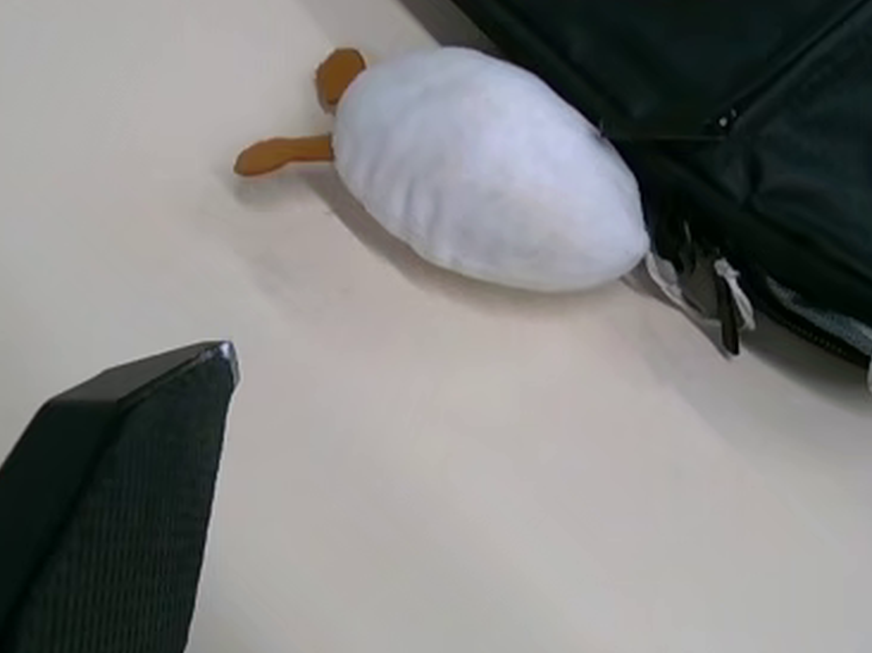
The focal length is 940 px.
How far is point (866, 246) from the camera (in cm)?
23.0
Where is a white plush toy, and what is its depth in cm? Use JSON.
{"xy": [453, 144], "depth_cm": 24.8}
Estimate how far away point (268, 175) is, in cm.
28.6
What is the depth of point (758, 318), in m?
0.258
